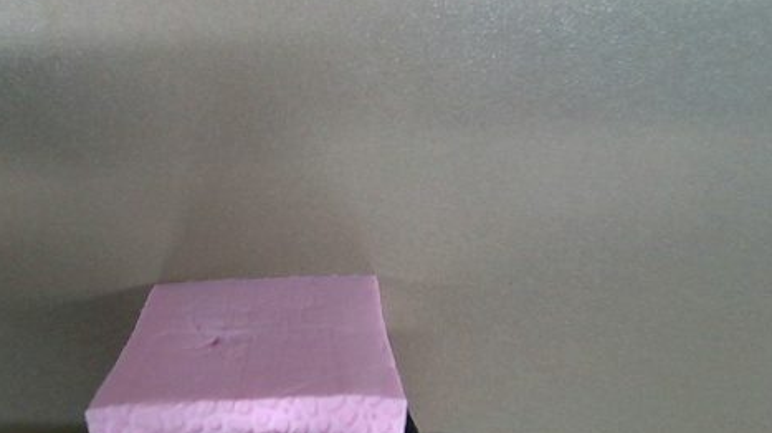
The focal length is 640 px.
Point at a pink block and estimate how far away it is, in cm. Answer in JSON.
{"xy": [247, 412], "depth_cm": 11.3}
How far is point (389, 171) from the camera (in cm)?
16.7
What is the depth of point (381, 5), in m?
0.159
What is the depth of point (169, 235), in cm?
17.0
